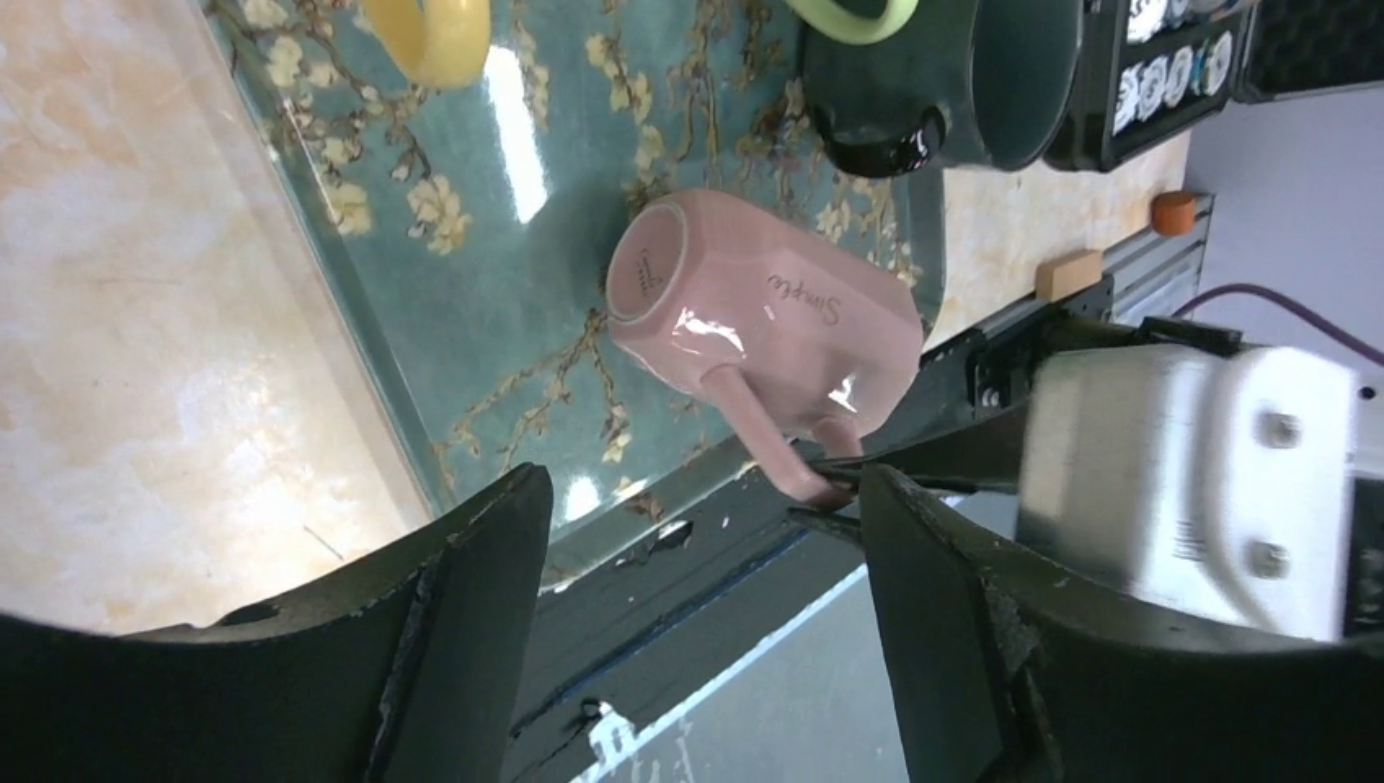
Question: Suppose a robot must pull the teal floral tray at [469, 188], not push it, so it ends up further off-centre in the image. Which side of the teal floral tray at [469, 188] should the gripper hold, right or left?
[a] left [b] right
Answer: a

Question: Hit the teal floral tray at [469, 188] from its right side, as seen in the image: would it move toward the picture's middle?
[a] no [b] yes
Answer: a

